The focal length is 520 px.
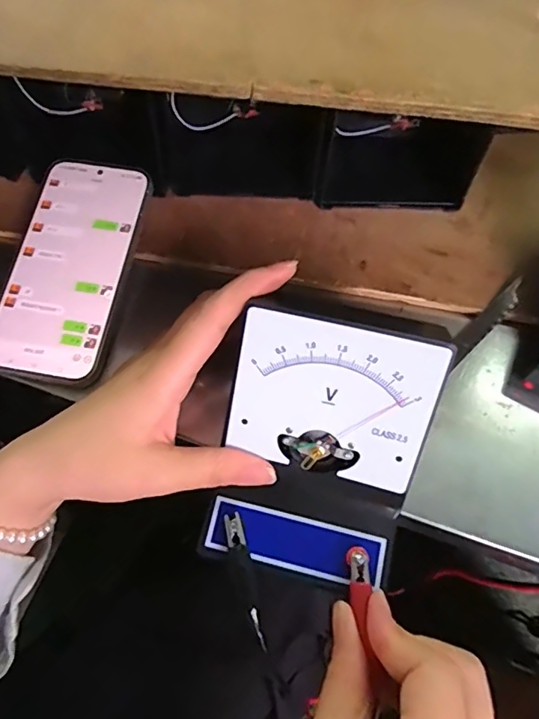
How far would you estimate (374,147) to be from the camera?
402mm

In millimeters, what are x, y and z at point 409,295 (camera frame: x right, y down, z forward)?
(90, -41, 336)

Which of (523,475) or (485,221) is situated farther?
(485,221)

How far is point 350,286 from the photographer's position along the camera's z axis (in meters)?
0.339

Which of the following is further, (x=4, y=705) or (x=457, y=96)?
(x=4, y=705)

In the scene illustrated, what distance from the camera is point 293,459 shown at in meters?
0.265

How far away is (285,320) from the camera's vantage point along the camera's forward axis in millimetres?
236

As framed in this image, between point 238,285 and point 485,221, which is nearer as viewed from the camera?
point 238,285

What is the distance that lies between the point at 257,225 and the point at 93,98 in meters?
0.134

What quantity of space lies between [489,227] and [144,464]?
11.11 inches

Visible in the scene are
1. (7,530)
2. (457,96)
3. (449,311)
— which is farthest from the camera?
(449,311)

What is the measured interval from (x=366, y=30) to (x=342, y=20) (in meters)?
0.013

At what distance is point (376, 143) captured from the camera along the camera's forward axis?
40.0 cm

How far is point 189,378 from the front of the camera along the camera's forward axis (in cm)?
25.0

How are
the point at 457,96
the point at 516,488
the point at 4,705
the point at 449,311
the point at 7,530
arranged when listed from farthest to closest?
1. the point at 4,705
2. the point at 449,311
3. the point at 516,488
4. the point at 7,530
5. the point at 457,96

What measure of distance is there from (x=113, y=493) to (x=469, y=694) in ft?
0.571

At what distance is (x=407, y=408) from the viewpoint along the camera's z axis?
0.243 metres

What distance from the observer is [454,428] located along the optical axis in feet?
1.014

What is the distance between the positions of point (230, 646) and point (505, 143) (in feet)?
1.499

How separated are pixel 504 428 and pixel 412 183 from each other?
0.708ft

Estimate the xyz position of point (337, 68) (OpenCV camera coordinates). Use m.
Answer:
(0.029, -0.125, 0.220)

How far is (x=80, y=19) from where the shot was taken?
9.34 inches

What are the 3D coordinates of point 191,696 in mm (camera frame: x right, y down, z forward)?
(-63, 268, 418)
